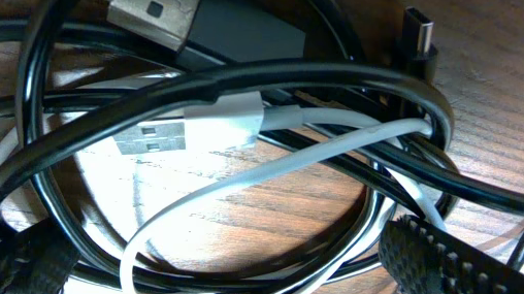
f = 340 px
<question>Imagine showing someone this image flipped left-to-right; which object would they see farther right, the small black plug at (420, 38) or the black USB plug at (177, 13)?</question>
<answer>The black USB plug</answer>
<question>If every pixel's y were replaced by height minus y, which side would the black USB plug at (177, 13) land on, right or left?</question>
<answer>Left</answer>
<question>Which of the gripper's sides, right or left, faces away from the small black plug at (420, 38) from the wrist camera's view?</question>
<answer>Left</answer>
